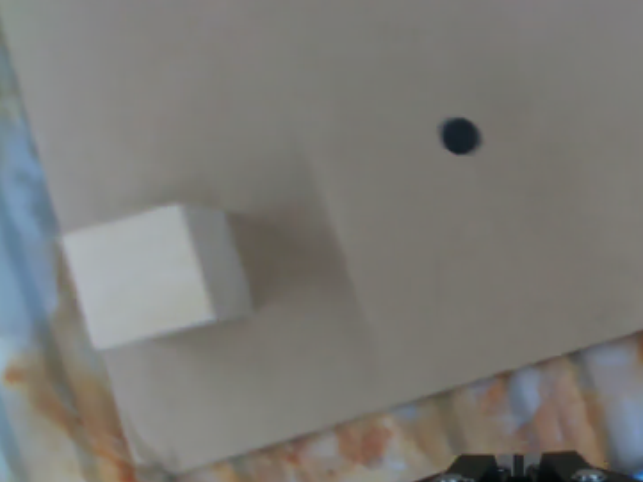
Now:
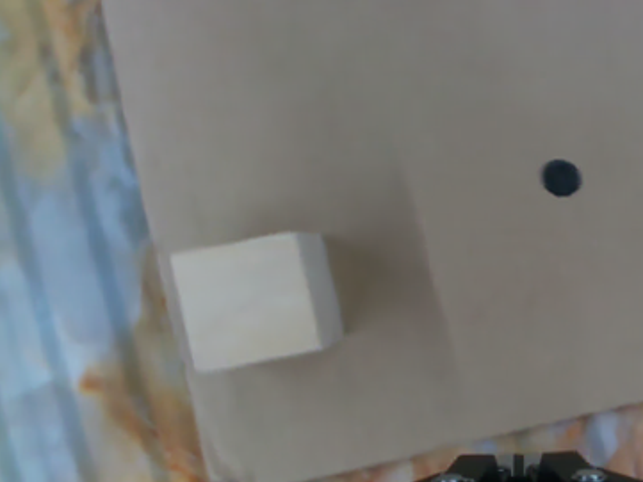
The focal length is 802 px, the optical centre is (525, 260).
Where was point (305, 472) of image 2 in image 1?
[227, 448]
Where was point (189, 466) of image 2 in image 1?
[115, 451]
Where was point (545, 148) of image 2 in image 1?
[443, 107]
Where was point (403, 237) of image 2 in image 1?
[307, 207]
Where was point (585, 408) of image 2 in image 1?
[505, 365]
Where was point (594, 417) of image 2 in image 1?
[514, 373]
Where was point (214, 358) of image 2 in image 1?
[111, 334]
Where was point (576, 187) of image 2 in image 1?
[475, 144]
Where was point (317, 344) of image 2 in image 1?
[211, 314]
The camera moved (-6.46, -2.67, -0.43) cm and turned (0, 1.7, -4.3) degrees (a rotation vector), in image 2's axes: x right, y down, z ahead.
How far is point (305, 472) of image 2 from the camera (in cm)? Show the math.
Same point in image 1: (227, 448)
Lens distortion: small
Without the rotation = (227, 448) rotated by (0, -1.7, 4.3) degrees = (186, 426)
Shift in x = 186 - 305 = -119 px
Pixels from centre = 186 - 525 = -339 px
Depth = (focal length * move right - pixels from centre * move ahead) / shift = (802 * (-6.46) - (-339) * (-0.43)) / (-119) = (-5180.92 - 145.77) / (-119) = -5326.69 / (-119) = 44.8 cm
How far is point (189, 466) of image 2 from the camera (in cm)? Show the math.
Same point in image 1: (115, 451)
Lens distortion: small
Without the rotation = (115, 451) rotated by (0, -1.7, 4.3) degrees = (71, 421)
Shift in x = 71 - 189 = -118 px
Pixels from centre = 71 - 525 = -454 px
Depth = (focal length * move right - pixels from centre * move ahead) / shift = (802 * (-6.46) - (-454) * (-0.43)) / (-118) = (-5180.92 - 195.22) / (-118) = -5376.14 / (-118) = 45.6 cm
